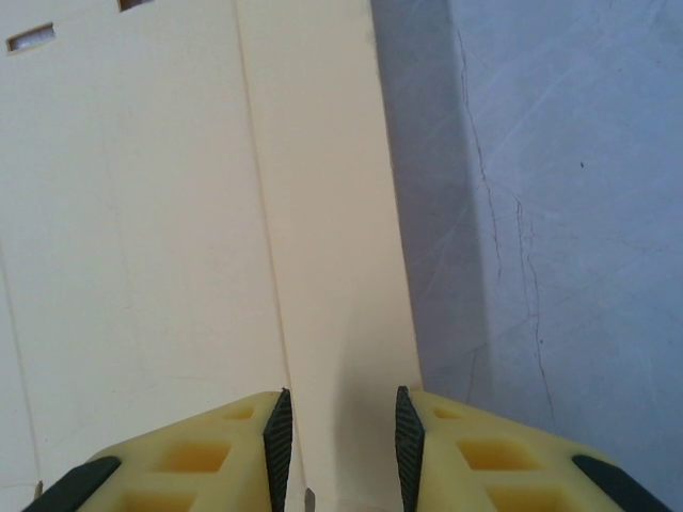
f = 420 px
Does the point at (607, 386) appear deeper in the image than the paper box at (139, 235)? Write 1 for yes and 0 for no. 0
How far is the point at (121, 170) from where the picture was taken (inches)? Roughly is fine. Leave out the unit. 5
Could you check if the point at (438, 146) is closer to the camera than 2.2 in? Write 1 for yes and 0 for no. 0
